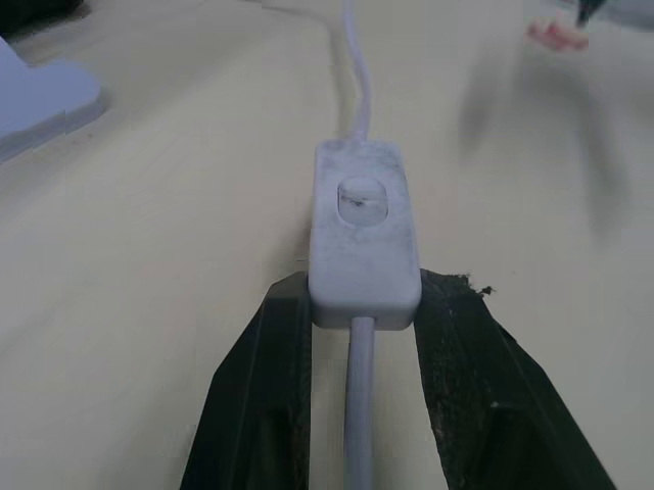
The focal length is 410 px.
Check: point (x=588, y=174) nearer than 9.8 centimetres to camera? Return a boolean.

false

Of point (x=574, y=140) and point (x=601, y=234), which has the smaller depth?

point (x=601, y=234)

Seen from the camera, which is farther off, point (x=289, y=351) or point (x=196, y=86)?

point (x=196, y=86)

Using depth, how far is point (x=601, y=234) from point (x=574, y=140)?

9.0 centimetres

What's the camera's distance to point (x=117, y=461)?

10.5 centimetres

